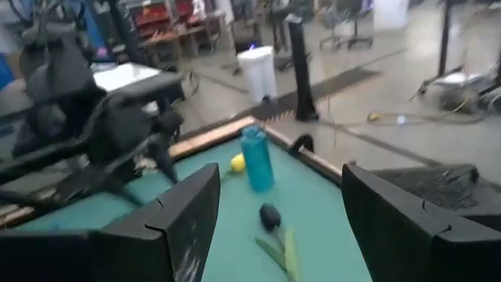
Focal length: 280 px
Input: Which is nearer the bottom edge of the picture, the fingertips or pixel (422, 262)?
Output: pixel (422, 262)
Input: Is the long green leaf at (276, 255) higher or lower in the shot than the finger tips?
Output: lower
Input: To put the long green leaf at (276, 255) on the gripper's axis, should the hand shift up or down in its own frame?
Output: down
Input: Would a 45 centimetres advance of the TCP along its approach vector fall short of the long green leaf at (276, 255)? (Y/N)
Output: N
